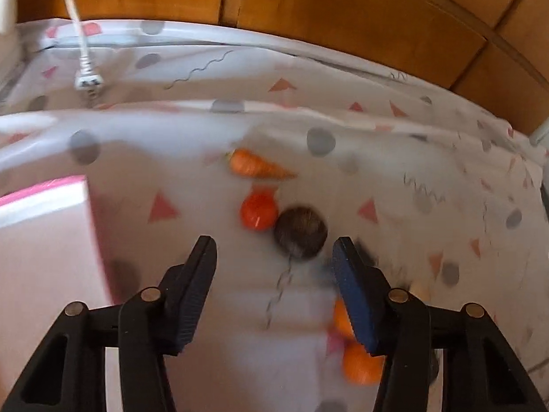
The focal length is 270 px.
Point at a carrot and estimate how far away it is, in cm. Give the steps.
Location: (254, 164)
Edges: (227, 154), (278, 180)
Apparent size = sqrt((278 - 227)^2 + (180 - 154)^2) = 57 px
Real size: about 5.0 cm
Depth = focal length * real size / apparent size = 270 * 5.0 / 57 = 23.7 cm
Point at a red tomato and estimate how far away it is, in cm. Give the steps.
Location: (258, 211)
Edges: (240, 211), (277, 211)
Apparent size = 277 - 240 = 37 px
Real size: about 2.8 cm
Depth = focal length * real size / apparent size = 270 * 2.8 / 37 = 20.4 cm
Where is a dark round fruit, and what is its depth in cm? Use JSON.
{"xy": [301, 231], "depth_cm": 19.9}
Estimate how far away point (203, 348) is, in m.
0.152
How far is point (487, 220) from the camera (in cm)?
28.1
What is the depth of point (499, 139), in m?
0.381
